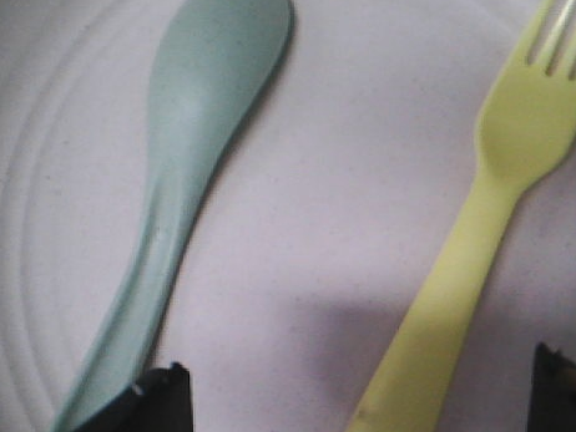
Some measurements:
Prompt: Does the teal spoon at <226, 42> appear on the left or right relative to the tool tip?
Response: left

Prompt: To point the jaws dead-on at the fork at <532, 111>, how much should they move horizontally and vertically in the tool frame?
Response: 5 centimeters right and 5 centimeters up

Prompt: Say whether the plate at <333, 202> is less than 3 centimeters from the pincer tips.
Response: no

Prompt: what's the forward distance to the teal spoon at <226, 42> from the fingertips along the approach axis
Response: 8 centimeters

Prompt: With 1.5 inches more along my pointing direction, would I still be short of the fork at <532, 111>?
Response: yes

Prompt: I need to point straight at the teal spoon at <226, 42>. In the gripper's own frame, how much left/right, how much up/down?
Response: 4 centimeters left and 6 centimeters up

